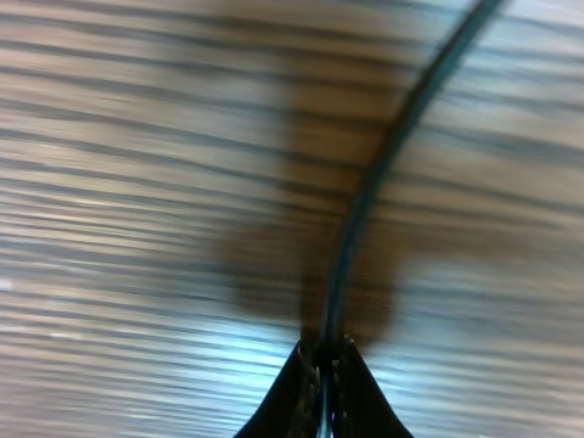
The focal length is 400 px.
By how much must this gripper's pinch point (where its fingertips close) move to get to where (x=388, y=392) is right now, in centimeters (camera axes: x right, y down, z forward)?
(1.6, 1.0, 0.3)

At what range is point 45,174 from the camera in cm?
8.9

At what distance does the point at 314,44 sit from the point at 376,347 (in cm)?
6.8

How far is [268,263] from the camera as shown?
8.9cm

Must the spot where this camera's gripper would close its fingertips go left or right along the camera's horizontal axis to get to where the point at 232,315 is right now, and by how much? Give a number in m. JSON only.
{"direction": "left", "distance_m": 0.022}

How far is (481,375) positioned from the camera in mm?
93

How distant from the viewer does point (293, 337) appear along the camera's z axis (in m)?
0.095

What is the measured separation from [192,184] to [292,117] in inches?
1.00

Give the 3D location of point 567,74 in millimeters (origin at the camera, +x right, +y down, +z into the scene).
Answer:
(51, -27, 68)

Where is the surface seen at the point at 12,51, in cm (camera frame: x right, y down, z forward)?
(-5.3, -3.2, 8.1)

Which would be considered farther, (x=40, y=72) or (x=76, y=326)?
(x=76, y=326)

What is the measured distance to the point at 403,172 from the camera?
0.079m

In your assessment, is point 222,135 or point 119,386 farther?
point 119,386

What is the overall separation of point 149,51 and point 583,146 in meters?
0.086

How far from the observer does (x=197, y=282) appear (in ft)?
0.307

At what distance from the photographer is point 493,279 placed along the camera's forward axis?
3.30 inches

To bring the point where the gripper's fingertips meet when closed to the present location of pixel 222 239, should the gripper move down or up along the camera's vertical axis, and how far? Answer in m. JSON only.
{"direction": "up", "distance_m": 0.029}

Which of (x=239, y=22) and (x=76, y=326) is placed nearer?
(x=239, y=22)

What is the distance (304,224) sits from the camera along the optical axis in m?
0.085

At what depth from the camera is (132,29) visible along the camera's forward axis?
7.6cm

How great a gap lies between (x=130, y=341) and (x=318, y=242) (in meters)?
0.054

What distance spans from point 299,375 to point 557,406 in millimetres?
72

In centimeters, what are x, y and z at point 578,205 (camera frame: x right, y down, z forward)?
(5.9, -0.3, 7.6)

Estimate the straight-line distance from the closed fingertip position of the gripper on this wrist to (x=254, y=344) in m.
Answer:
0.018
